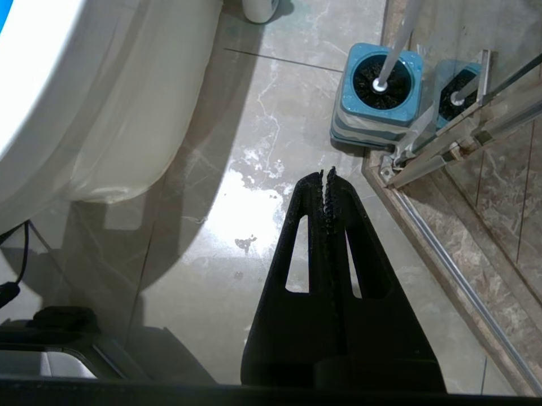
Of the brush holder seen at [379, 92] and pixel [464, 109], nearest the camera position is pixel [464, 109].
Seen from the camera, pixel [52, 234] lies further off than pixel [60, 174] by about 297 mm.
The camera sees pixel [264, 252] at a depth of 627 mm.
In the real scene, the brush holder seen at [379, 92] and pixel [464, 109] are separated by 160 mm, point to point.
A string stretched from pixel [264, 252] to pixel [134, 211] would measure 237 mm.
